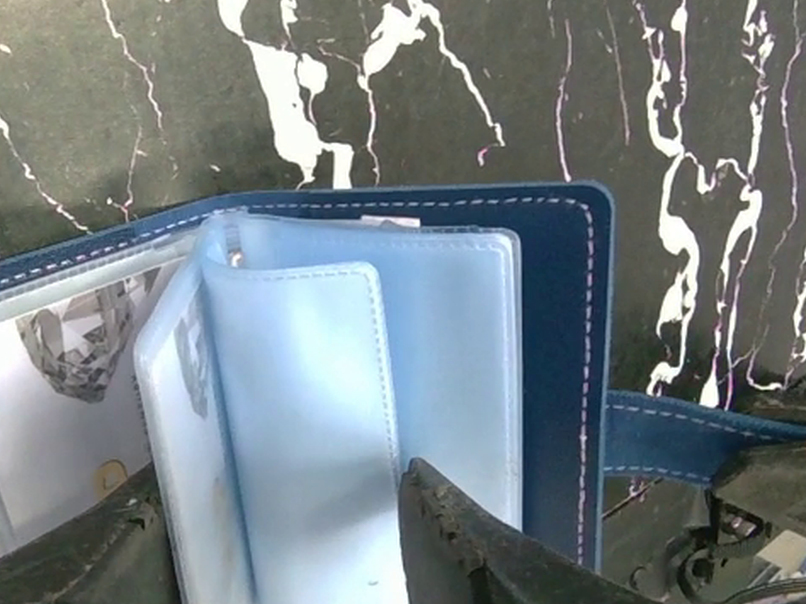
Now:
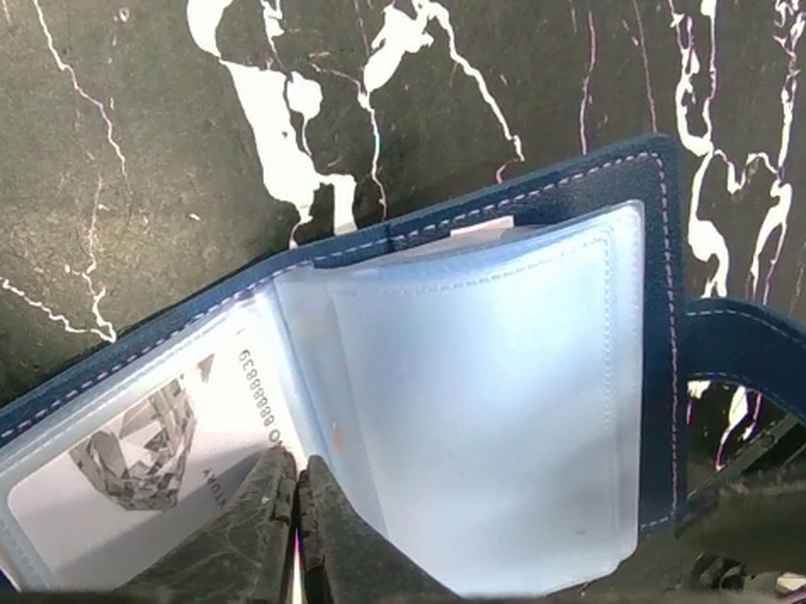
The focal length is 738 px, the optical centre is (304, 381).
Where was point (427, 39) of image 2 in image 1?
[420, 34]
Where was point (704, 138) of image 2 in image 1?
[675, 140]
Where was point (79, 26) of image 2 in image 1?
[131, 3]
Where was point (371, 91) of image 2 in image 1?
[369, 74]
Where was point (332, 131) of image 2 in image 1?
[334, 106]
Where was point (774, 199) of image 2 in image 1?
[744, 203]
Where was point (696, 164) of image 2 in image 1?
[666, 164]
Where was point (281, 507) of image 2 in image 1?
moved
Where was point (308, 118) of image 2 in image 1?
[314, 93]
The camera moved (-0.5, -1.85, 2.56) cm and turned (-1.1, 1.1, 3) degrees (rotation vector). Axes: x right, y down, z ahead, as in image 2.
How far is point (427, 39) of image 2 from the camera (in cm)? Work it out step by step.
Same point in image 1: (420, 34)
Lens distortion: small
Without the rotation = (420, 34) rotated by (1.1, -1.1, -3) degrees = (388, 12)
Shift in x = 388 − 427 = -39 px
Pixels from centre = 388 − 304 = 84 px
Depth = (focal length × move right − pixels from centre × move ahead) / shift = (738 × (-0.5) − 84 × 2.56) / (-39) = (-369 − 215.04) / (-39) = -584.04 / (-39) = 15.0 cm
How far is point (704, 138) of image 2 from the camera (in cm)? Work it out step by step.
Same point in image 1: (675, 140)
Lens distortion: small
Without the rotation = (675, 140) rotated by (1.1, -1.1, -3) degrees = (646, 108)
Shift in x = 646 − 704 = -58 px
Pixels from centre = 646 − 304 = 342 px
Depth = (focal length × move right − pixels from centre × move ahead) / shift = (738 × (-0.5) − 342 × 2.56) / (-58) = (-369 − 875.52) / (-58) = -1244.52 / (-58) = 21.5 cm
